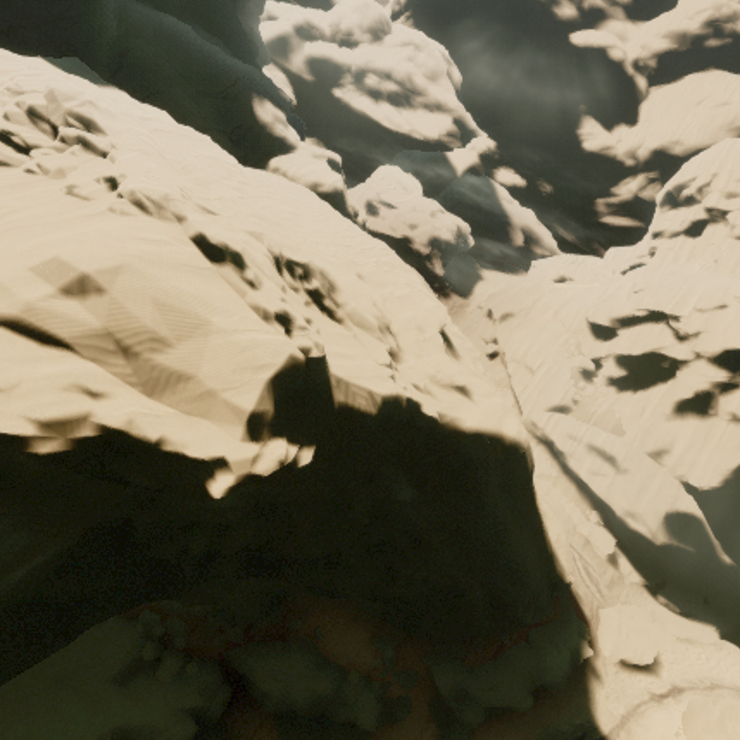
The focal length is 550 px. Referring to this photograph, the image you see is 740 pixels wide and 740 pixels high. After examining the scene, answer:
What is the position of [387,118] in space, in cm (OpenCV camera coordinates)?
(246, -3552, 7388)

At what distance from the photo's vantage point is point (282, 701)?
70.8 ft

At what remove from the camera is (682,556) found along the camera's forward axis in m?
34.3

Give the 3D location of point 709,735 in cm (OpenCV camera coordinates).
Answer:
(1335, 1413, 2264)

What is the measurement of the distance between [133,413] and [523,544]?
60.1 ft

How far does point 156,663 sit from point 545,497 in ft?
84.6

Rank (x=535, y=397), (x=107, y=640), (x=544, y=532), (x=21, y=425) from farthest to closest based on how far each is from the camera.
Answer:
(x=535, y=397) > (x=544, y=532) > (x=107, y=640) > (x=21, y=425)

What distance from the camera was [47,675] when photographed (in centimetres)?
1967

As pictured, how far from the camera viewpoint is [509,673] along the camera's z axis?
82.8ft

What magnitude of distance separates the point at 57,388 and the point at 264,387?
4555 millimetres

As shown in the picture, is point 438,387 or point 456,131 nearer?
point 438,387

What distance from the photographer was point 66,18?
103 ft

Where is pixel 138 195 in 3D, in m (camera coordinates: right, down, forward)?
(-6.34, -4.87, 15.13)

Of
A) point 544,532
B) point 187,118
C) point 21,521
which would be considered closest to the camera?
point 21,521

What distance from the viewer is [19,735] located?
18.0m

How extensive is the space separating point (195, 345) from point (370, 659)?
53.3 feet

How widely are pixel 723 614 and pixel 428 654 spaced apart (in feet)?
72.0

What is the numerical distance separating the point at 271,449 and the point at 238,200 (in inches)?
491

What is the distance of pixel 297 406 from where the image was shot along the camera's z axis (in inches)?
599

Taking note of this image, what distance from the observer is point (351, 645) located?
77.2 feet

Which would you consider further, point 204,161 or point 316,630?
point 204,161

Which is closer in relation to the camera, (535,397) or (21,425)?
(21,425)

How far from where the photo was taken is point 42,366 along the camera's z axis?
10671mm
